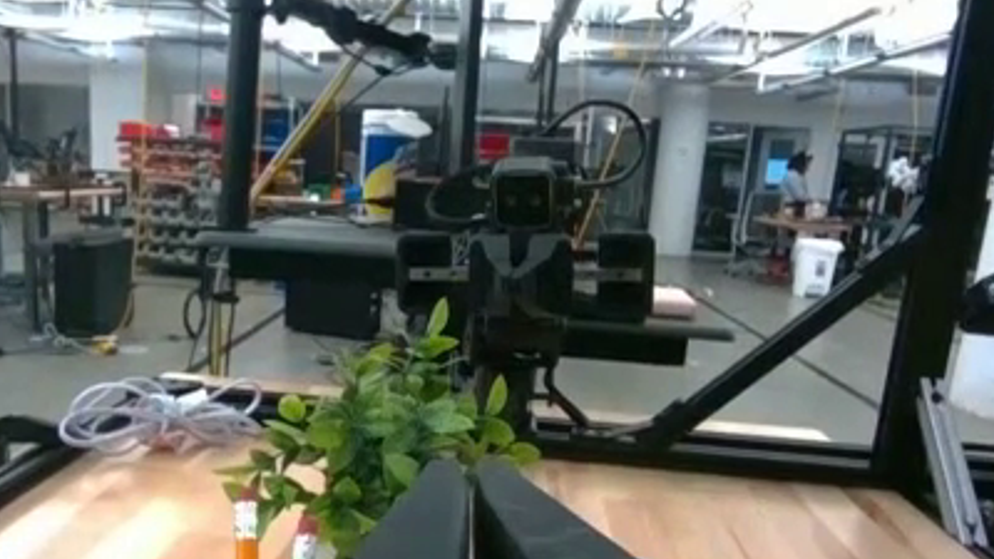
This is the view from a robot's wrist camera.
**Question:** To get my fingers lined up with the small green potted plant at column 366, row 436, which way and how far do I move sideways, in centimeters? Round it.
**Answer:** The lateral move that lines the hand up with the small green potted plant at column 366, row 436 is 3 centimeters left.

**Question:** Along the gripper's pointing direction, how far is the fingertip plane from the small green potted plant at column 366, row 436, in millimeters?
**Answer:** Depth-wise, along the approach, the small green potted plant at column 366, row 436 lies in front of the fingers by 310 millimeters.

